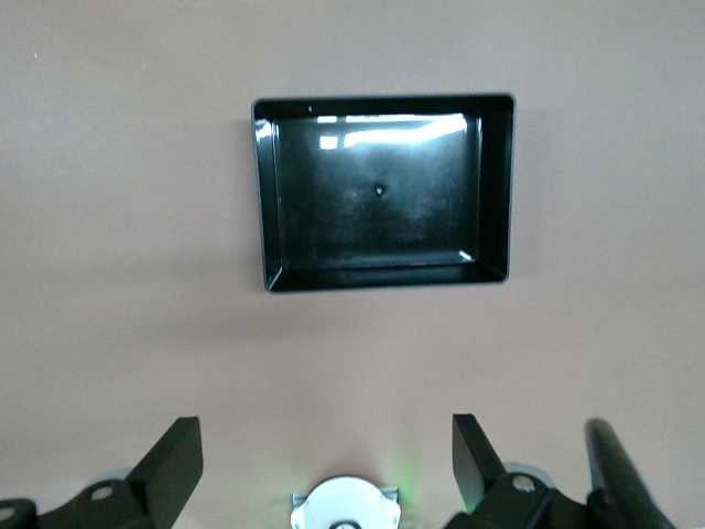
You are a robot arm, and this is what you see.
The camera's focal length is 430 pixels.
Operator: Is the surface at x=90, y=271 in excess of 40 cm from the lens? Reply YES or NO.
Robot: YES
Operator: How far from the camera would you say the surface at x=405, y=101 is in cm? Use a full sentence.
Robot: The surface at x=405, y=101 sits 55.6 cm from the camera.
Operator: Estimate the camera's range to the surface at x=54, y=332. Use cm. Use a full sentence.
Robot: Along the camera's viewing axis, the surface at x=54, y=332 is 66.1 cm out.
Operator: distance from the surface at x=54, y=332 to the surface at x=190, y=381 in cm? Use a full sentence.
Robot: The estimated distance from the surface at x=190, y=381 to the surface at x=54, y=332 is 22.1 cm.
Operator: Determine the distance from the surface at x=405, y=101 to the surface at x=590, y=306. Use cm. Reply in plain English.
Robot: Straight-line distance, the surface at x=405, y=101 to the surface at x=590, y=306: 44.5 cm.
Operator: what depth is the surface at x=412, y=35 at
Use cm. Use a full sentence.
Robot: Seen from the camera, the surface at x=412, y=35 lies at a depth of 59.8 cm.
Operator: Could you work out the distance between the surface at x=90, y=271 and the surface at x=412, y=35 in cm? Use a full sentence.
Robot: The distance from the surface at x=90, y=271 to the surface at x=412, y=35 is 58.9 cm.
